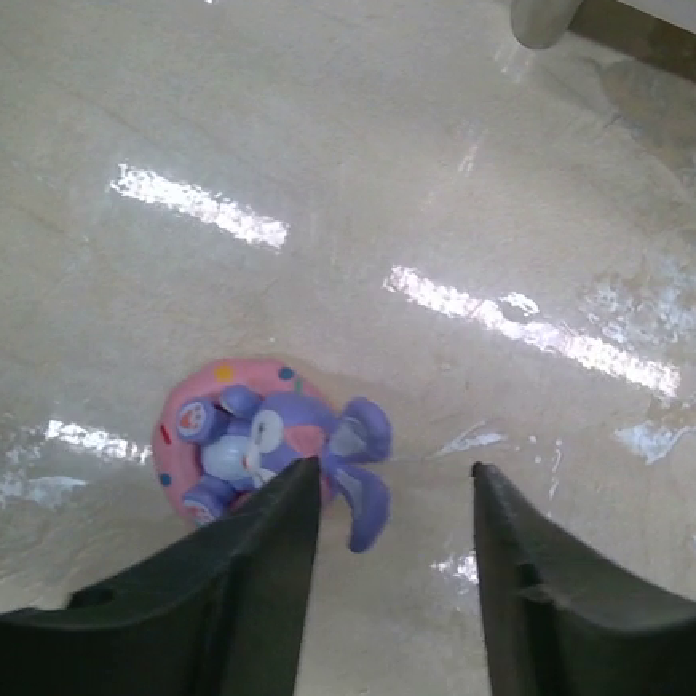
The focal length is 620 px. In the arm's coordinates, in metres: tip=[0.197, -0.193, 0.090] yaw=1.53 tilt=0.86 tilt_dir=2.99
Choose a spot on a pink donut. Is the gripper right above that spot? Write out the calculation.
Pink donut: at (267, 375)
Spot straight below the gripper: (376, 451)
Offset right in the image ≈ -0.037 m
Offset up in the image ≈ 0.027 m
Image right, in the arm's axes = (cos(yaw), sin(yaw)) = (cos(1.53), sin(1.53)) = (0.041, 0.999)
Image up, in the arm's axes = (-sin(yaw), cos(yaw)) = (-0.999, 0.041)
Move = offset right × image right + offset up × image up = -0.037 × (0.041, 0.999) + 0.027 × (-0.999, 0.041) = (-0.028, -0.036) m
New position = tip + move = (0.197, -0.193) + (-0.028, -0.036) = (0.169, -0.229) m
Length of the move = √((-0.028)² + (-0.036)²) = 0.046 m
Lined up (within 0.02 m)? 0.046 ≥ 0.02, so no
